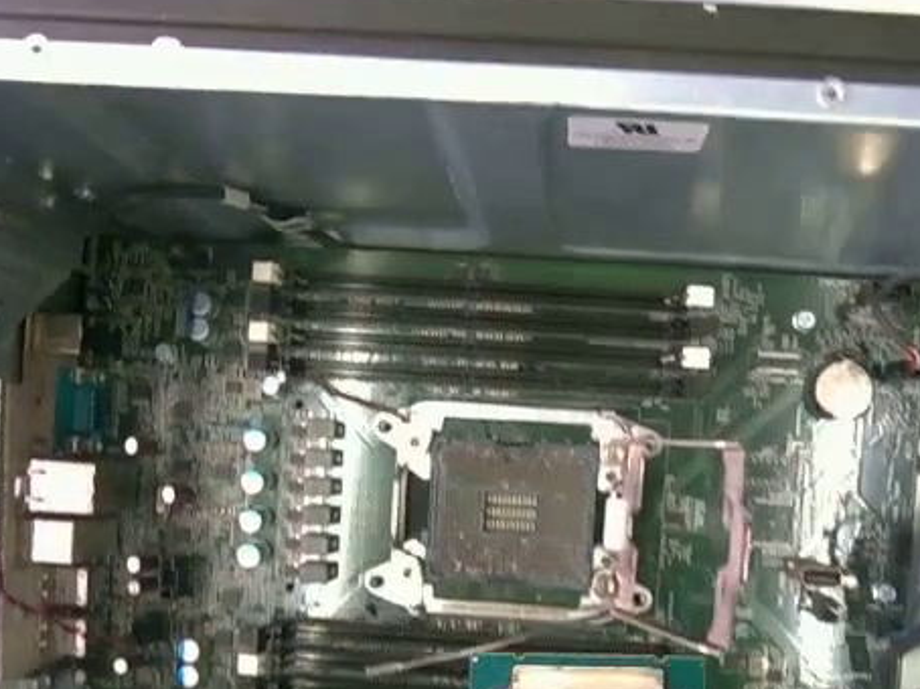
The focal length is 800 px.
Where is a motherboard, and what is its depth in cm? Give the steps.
Location: (327, 477)
Opposite edges: (22, 573), (894, 620)
Size in the image = sqrt((894 - 22)^2 + (620 - 573)^2) = 873 px
Physical size: about 30.5 cm
Depth = focal length * physical size / size in the image = 800 * 30.5 / 873 = 27.9 cm
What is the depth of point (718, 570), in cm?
28.9
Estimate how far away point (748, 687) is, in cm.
29.0
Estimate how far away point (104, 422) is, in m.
0.291
